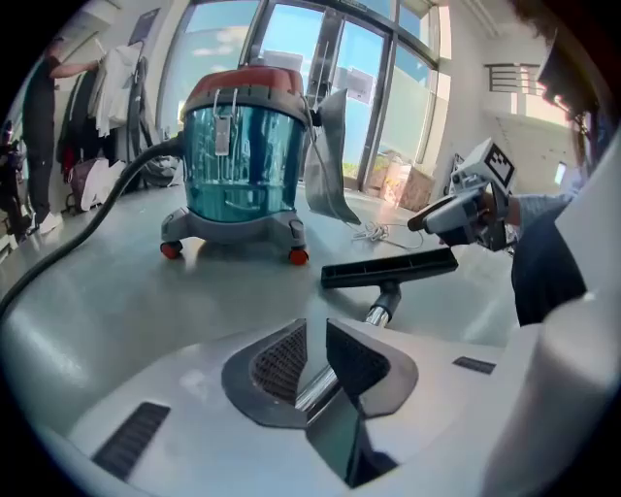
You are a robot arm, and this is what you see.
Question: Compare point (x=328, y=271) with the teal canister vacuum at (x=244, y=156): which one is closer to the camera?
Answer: the teal canister vacuum at (x=244, y=156)

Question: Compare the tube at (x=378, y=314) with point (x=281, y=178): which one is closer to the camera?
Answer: the tube at (x=378, y=314)

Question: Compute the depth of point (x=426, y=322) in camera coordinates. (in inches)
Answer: 9.8in

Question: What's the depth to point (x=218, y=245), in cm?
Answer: 35.9cm

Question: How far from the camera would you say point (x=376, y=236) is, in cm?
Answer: 56.5cm

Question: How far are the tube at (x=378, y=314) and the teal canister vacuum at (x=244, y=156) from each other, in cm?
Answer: 35.0cm

